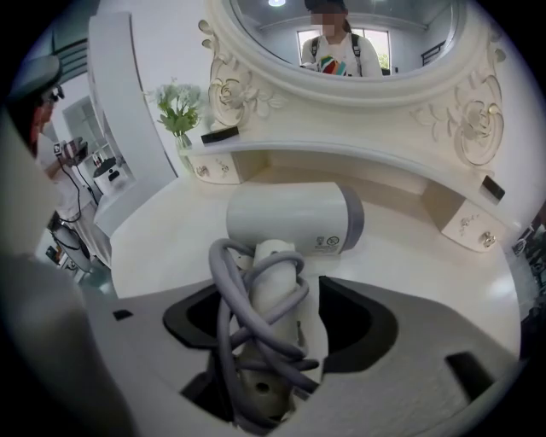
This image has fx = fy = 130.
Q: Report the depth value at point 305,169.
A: 28.5cm
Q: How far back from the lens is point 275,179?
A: 27.3cm
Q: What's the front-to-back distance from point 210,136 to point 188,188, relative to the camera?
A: 7.1cm
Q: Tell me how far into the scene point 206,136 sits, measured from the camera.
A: 24.7cm
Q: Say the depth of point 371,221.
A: 16.4cm
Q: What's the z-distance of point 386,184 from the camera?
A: 21.5cm
